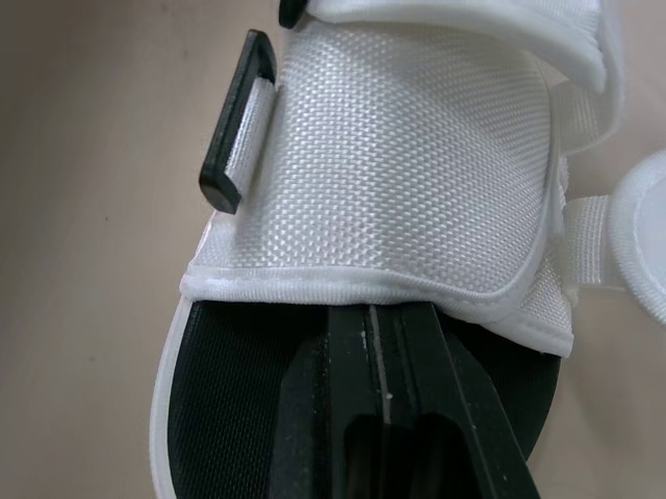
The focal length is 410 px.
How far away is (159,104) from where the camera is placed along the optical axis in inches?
6.47

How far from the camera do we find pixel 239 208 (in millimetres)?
83

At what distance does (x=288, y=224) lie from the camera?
78mm

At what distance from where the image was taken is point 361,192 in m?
0.077

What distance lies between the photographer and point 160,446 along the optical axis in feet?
0.282

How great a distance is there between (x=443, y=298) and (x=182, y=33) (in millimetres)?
175

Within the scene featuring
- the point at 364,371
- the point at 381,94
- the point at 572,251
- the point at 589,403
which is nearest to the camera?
the point at 364,371

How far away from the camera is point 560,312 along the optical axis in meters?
0.113

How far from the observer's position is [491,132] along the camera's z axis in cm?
9.4

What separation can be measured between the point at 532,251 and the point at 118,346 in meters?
0.120

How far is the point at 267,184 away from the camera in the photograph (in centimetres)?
8.1

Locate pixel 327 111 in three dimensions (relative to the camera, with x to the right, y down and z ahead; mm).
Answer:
(-1, -28, 82)

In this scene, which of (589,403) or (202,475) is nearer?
(202,475)

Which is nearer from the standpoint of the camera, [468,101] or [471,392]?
[471,392]

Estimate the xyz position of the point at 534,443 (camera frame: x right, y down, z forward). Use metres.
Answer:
(0.056, 0.054, 0.113)

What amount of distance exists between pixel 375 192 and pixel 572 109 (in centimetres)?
7.1

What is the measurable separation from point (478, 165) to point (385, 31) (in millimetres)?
34

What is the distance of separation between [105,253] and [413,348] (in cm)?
11.5

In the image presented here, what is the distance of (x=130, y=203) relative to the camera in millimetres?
144

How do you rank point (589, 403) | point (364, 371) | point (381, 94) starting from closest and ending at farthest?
point (364, 371)
point (381, 94)
point (589, 403)

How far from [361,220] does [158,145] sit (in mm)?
115

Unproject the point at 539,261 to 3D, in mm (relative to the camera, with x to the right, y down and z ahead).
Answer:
(52, 3, 103)
